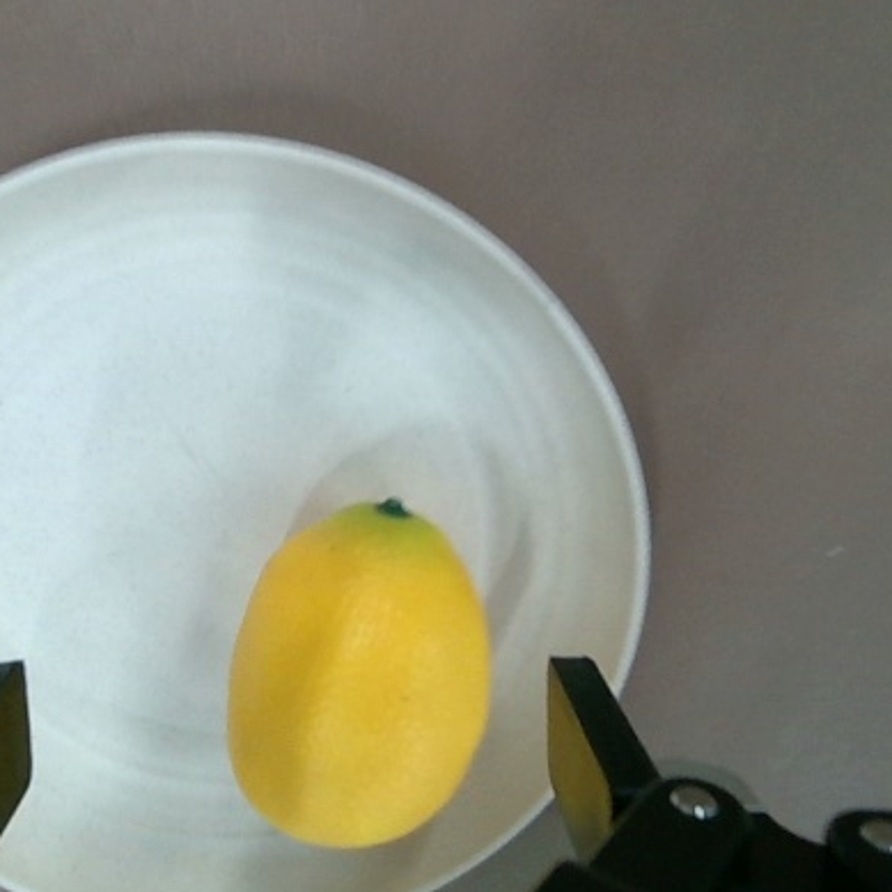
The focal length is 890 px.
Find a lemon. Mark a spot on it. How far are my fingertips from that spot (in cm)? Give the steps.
Where the fingertips would meet: at (289, 675), depth ≈ 16.4 cm
Lemon: at (358, 670), depth ≈ 18.8 cm
Forward = object depth − fingertip depth = 18.8 − 16.4 = 2.4 cm
Right of the fingertips ≈ 1.3 cm
Down from the fingertips ≈ 0.8 cm
Total distance = √(forward² + right² + down²) = √(2.4² + 1.3² + 0.8²) = 2.8 cm
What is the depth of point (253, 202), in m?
0.21
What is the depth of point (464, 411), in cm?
22.9
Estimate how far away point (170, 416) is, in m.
0.23
